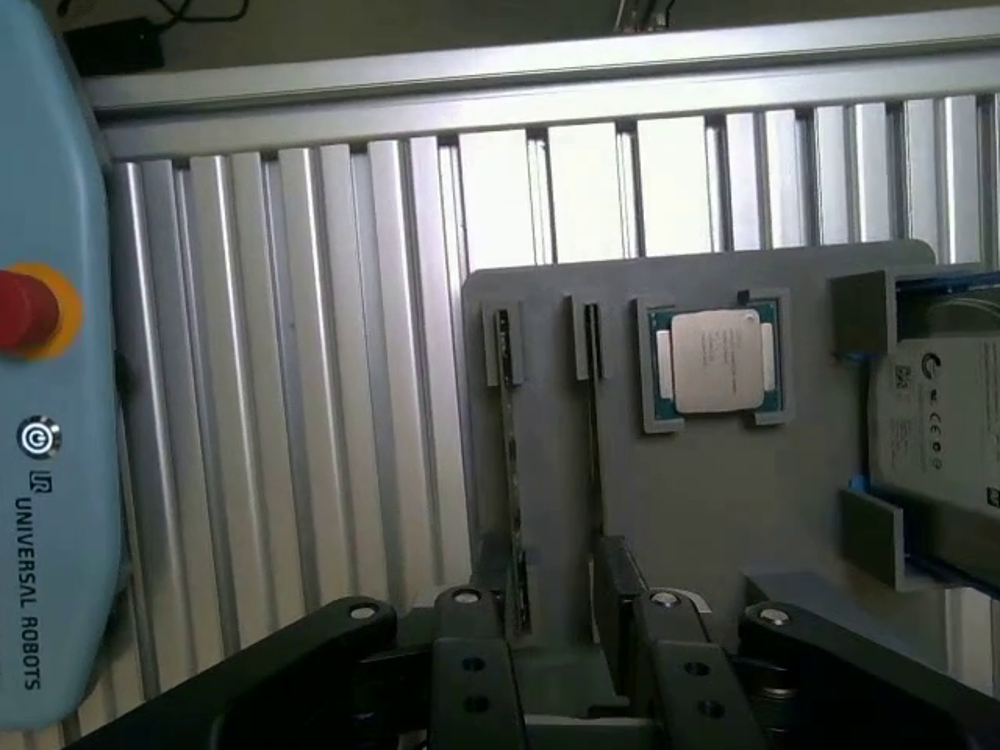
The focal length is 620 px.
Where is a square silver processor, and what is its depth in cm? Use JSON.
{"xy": [716, 347], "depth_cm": 25.5}
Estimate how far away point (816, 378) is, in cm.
26.9
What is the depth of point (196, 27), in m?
1.108
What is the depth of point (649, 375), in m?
0.259
